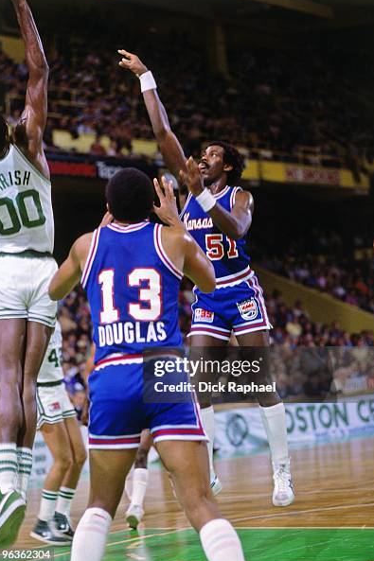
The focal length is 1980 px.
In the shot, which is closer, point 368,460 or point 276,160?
point 368,460

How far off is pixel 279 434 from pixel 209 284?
5.46 meters

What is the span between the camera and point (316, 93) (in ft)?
168

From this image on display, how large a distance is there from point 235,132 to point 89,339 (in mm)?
12677

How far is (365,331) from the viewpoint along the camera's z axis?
1737 inches

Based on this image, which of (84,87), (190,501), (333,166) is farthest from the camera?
(333,166)

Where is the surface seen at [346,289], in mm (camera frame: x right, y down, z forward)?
(3859, 207, 48031)

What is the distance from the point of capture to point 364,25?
176 ft

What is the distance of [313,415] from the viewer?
3435 centimetres

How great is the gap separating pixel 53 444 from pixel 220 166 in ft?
8.71

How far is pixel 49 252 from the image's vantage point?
512 inches

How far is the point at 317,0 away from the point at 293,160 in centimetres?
679

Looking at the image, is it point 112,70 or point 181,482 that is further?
point 112,70

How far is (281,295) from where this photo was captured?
45594mm

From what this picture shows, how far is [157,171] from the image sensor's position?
1498 inches

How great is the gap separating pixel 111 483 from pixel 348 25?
44913 mm

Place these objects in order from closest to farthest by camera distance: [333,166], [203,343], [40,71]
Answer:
1. [40,71]
2. [203,343]
3. [333,166]

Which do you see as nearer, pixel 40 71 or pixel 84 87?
pixel 40 71

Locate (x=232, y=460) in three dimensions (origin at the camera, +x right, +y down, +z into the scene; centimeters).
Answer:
(66, 259, 2855)

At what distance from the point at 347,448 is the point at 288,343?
10605 millimetres

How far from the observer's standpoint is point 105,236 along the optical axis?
31.2 ft

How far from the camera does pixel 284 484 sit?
14.9m

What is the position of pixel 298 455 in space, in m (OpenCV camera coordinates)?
(1.58, 2.48, 28.08)
